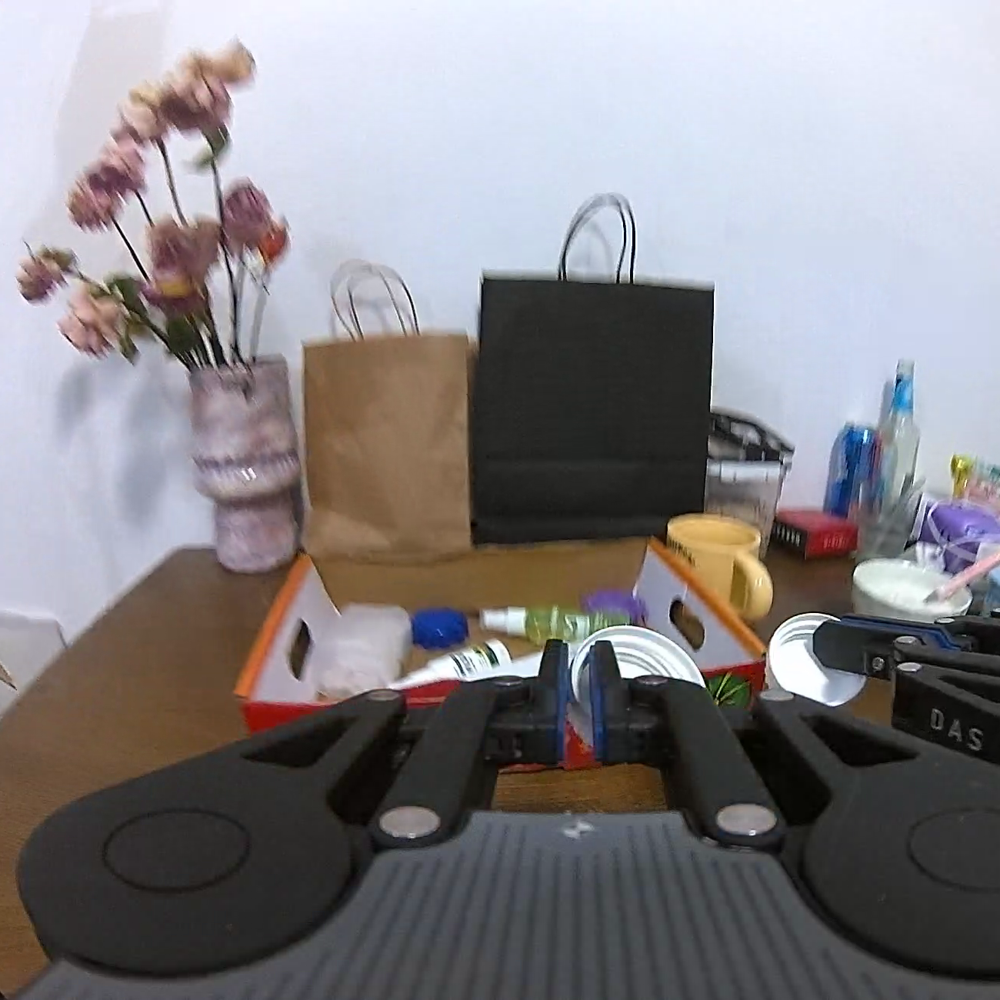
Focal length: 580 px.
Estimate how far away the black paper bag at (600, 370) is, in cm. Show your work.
True span ≈ 25.1 cm
Endpoints: (477, 366), (711, 374)
Apparent span = √((711 - 477)² + (374 - 366)²) = 234 px
Depth = focal length · true span / apparent span = 580 · 25.1 / 234 = 62.2 cm
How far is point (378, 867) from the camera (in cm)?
5.0
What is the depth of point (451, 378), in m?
0.615
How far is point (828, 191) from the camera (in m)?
0.662
